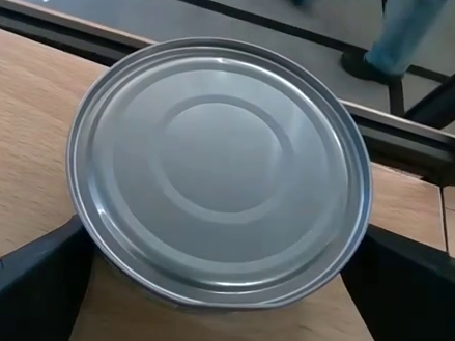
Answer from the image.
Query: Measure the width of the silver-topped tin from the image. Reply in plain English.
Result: About 0.082 m across.
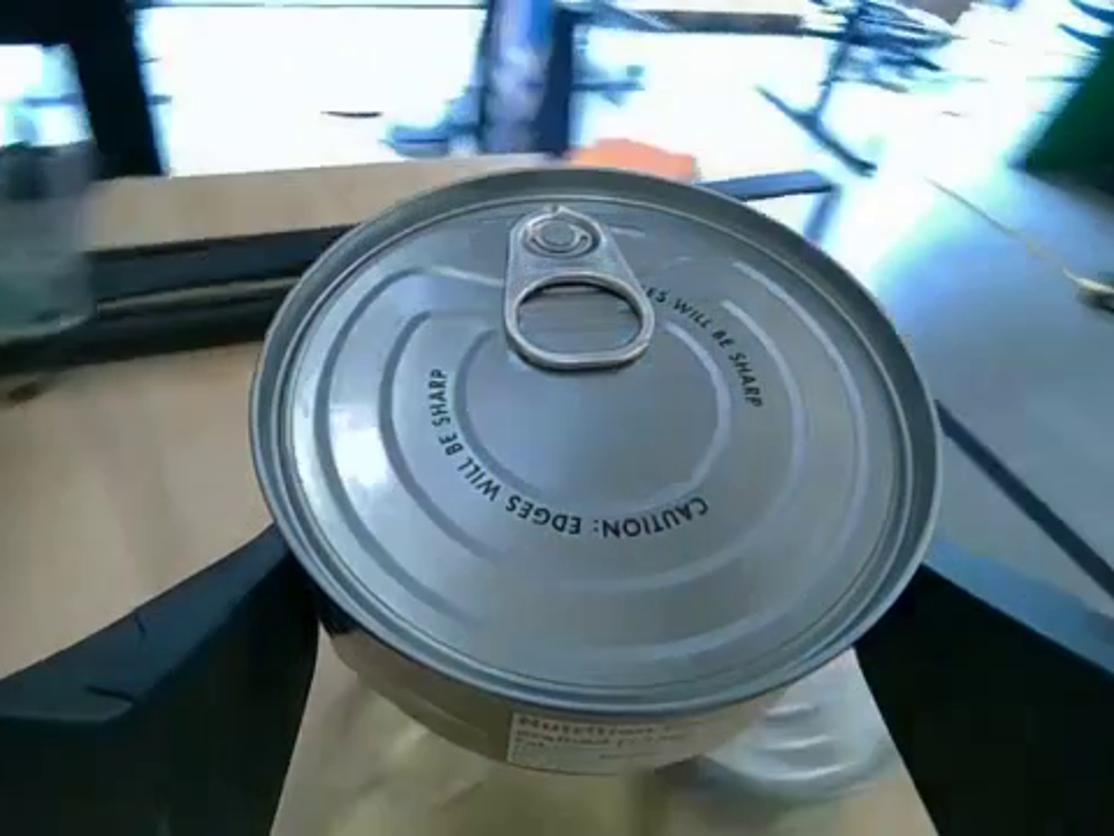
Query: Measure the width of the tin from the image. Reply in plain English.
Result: About 0.079 m across.
